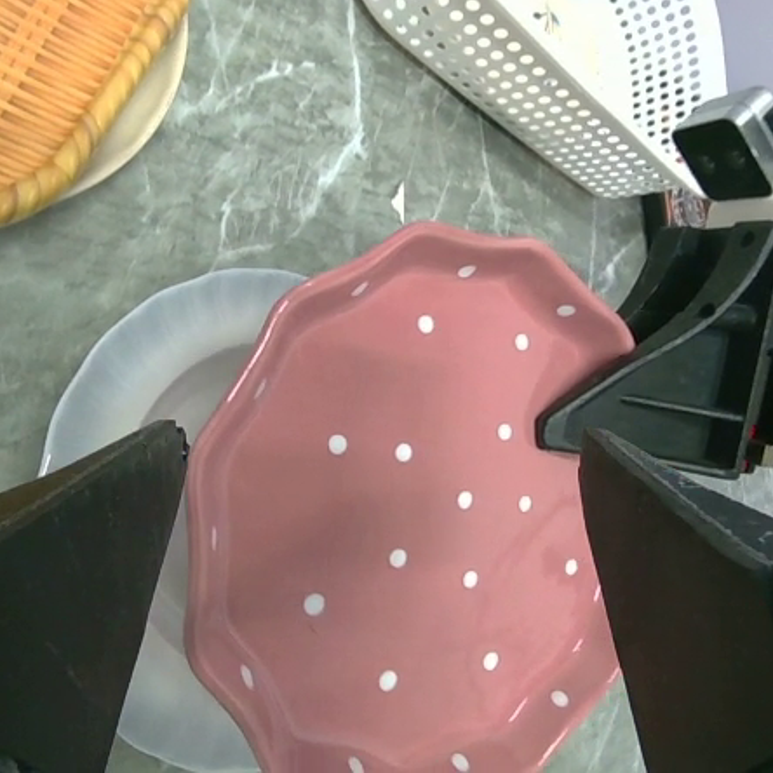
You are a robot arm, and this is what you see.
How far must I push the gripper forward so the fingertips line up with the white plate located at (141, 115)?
Roughly 15.9 cm
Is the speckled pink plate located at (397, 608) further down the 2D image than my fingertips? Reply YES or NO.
YES
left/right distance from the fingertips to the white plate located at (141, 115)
Left: 10.0 cm
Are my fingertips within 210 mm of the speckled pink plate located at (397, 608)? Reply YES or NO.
YES
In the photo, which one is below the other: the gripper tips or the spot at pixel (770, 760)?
The spot at pixel (770, 760)
